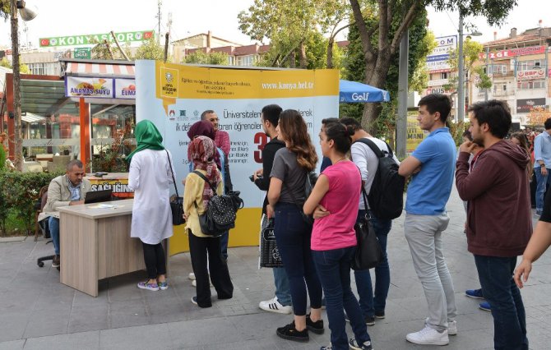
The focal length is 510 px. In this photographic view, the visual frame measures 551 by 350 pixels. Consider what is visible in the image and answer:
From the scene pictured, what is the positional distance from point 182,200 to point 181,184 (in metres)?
1.03

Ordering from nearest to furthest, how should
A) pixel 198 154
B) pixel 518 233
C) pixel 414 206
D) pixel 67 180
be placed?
pixel 518 233 → pixel 414 206 → pixel 198 154 → pixel 67 180

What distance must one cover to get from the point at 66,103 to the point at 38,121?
1.09 m

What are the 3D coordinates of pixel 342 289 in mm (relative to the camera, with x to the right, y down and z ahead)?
(453, 775, 3467)

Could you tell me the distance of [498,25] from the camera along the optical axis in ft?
41.2

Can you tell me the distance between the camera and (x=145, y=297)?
16.5 feet

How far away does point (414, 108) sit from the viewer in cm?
1983

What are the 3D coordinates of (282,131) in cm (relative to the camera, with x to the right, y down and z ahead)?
(5, -32, 376)

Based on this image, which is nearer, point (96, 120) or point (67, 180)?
point (67, 180)

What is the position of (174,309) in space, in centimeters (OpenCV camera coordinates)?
(-92, 123, 468)

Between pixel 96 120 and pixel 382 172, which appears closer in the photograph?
pixel 382 172

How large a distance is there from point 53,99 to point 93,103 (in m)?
2.01

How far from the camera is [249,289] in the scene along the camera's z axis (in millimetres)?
5281

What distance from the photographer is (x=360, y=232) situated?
3525 mm

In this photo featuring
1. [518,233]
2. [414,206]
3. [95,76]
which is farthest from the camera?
[95,76]

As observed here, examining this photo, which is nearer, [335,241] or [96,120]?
[335,241]

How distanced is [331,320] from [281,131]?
4.52ft

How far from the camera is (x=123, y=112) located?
14.2 meters

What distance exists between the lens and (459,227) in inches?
336

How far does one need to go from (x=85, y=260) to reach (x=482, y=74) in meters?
33.7

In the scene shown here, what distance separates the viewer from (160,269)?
5.36 meters

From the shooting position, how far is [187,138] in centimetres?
621

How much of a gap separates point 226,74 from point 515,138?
4.41 meters
